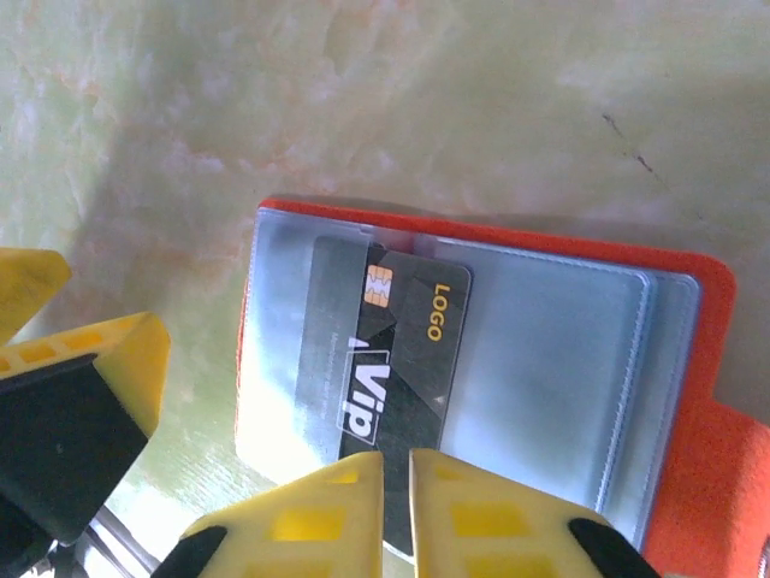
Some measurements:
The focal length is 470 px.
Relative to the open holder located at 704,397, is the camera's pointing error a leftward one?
yes
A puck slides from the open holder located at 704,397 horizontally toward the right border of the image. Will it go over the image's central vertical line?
no
